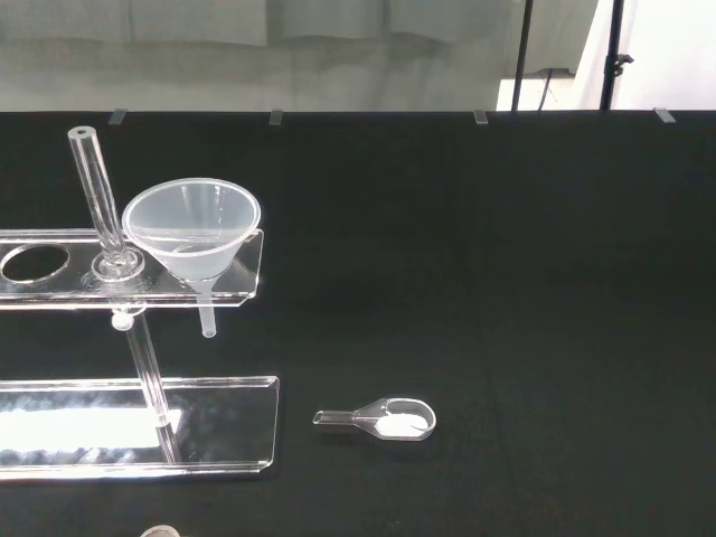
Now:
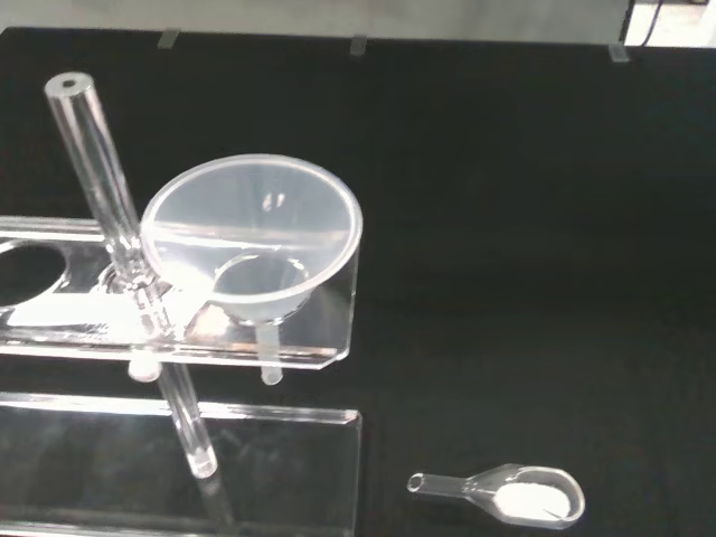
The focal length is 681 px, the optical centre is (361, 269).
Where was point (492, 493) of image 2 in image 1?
[372, 419]
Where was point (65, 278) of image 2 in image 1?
[67, 264]
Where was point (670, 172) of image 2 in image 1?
[514, 204]
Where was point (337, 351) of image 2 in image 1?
[249, 292]
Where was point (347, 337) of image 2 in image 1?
[255, 287]
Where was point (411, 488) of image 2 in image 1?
[314, 421]
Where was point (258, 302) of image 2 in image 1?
[197, 260]
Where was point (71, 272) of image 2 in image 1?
[71, 261]
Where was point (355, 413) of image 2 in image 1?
[274, 378]
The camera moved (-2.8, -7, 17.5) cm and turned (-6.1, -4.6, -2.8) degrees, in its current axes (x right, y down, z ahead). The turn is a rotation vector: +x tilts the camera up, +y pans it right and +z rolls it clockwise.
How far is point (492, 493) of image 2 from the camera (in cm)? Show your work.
Same point in image 1: (372, 419)
Lens distortion: small
Without the rotation = (372, 419) rotated by (6.1, 4.6, 2.8) degrees = (421, 347)
Disparity in y = 347 − 493 = -146 px
Pixels from centre = 347 − 269 = 78 px
Depth = (focal length × move down − pixels from centre × move ahead) ÷ disparity = (681 × (-7) − 78 × 17.5) ÷ (-146) = (-4767 − 1365) ÷ (-146) = -6132 ÷ (-146) = 42.0 cm
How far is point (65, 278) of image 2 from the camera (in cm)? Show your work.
Same point in image 1: (67, 264)
Lens distortion: small
Without the rotation = (67, 264) rotated by (6.1, 4.6, 2.8) degrees = (130, 180)
Disparity in y = 180 − 278 = -98 px
Pixels from centre = 180 − 269 = -89 px
Depth = (focal length × move down − pixels from centre × move ahead) ÷ disparity = (681 × (-7) − (-89) × 17.5) ÷ (-98) = (-4767 − (-1557.5)) ÷ (-98) = -3209.5 ÷ (-98) = 32.8 cm
